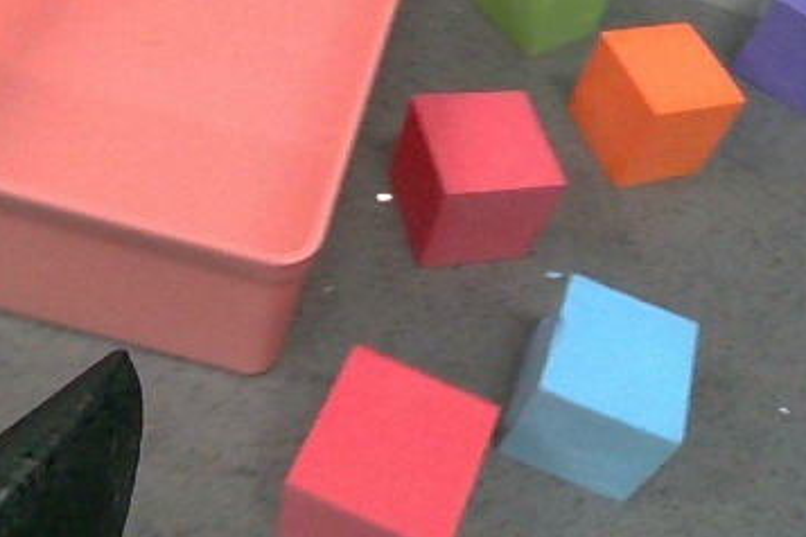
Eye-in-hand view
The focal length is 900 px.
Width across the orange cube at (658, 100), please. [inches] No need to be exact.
3 in
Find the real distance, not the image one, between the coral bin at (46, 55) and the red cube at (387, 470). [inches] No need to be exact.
12 in
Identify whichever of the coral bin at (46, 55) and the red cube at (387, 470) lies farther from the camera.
the coral bin
